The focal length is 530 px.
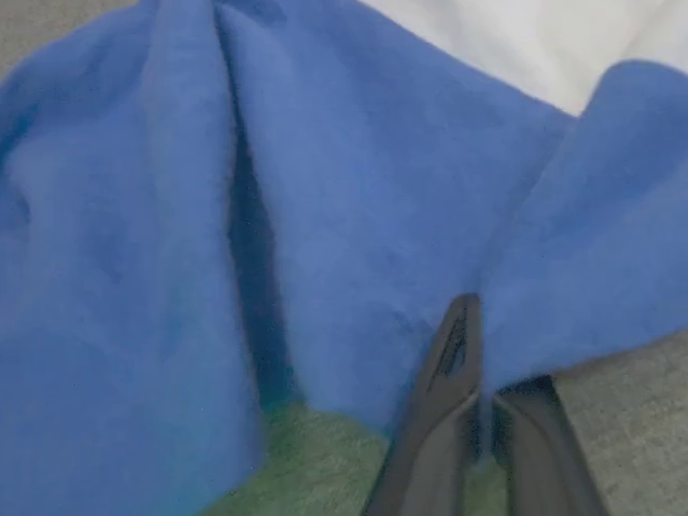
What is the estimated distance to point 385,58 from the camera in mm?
149

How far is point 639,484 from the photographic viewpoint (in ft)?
0.319

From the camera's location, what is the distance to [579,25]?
15.1 cm

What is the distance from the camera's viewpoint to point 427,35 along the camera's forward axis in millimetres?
165

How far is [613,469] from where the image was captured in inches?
3.92

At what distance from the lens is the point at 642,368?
0.106m

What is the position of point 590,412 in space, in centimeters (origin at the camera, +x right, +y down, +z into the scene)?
(5.2, 3.3, 10.5)

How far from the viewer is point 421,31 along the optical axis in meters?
0.165

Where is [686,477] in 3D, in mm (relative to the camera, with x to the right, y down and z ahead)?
(69, 45, 95)

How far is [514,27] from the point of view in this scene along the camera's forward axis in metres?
0.157

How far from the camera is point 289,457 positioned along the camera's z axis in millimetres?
122
